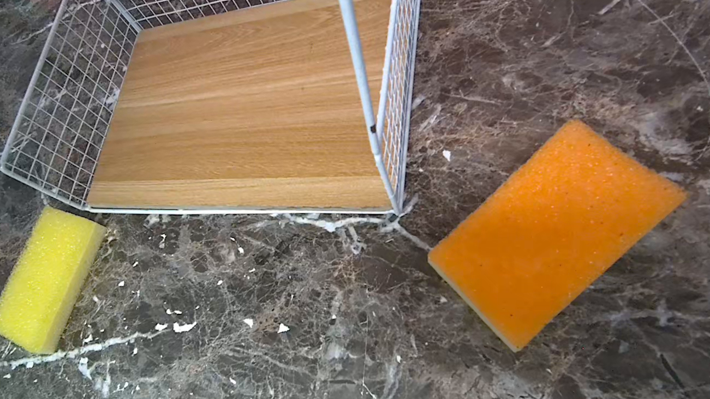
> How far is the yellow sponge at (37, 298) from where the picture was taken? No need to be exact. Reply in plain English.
The yellow sponge at (37, 298) sits about 327 mm away.
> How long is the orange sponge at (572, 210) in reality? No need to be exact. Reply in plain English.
I'd guess 117 mm.
